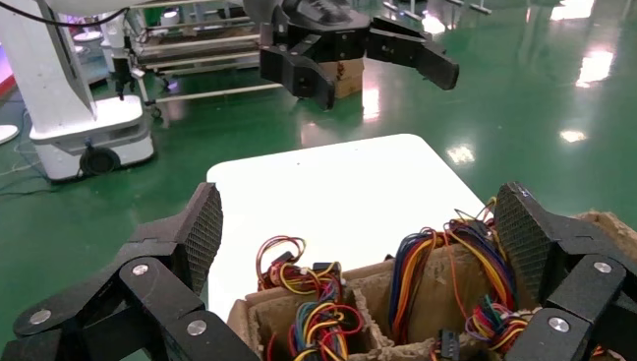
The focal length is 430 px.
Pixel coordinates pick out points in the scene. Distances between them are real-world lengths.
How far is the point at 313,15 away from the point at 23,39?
177.6 cm

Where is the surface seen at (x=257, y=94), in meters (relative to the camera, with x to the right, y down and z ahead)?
(-0.423, -0.592, 2.966)

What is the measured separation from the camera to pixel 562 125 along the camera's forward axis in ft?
7.597

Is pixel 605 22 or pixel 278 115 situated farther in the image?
pixel 605 22

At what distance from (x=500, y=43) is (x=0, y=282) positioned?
11.841 feet

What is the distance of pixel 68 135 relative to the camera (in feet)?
6.250

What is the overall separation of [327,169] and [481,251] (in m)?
0.624

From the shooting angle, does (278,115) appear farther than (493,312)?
Yes

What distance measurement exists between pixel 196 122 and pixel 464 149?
1.581m

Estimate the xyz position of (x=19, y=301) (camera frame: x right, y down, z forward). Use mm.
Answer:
(-1027, 415, 1493)

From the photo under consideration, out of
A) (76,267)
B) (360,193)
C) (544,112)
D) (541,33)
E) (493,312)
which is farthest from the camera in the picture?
(541,33)

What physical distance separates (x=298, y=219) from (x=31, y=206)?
1.676 m

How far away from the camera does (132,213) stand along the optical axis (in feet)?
6.192

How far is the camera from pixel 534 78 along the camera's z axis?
2.872 metres

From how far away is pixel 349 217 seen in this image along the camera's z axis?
84.8cm

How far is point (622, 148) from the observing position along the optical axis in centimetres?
208.8

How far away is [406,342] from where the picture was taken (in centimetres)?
40.3

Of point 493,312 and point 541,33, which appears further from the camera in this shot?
point 541,33

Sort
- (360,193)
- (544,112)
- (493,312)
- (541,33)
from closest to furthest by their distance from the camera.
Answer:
(493,312), (360,193), (544,112), (541,33)

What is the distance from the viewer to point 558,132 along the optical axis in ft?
7.436

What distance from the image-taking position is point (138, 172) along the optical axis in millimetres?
2166

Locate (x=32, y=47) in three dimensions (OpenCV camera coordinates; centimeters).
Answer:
(-111.2, -51.8, 167.3)

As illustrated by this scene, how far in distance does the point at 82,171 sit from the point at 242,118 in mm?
953
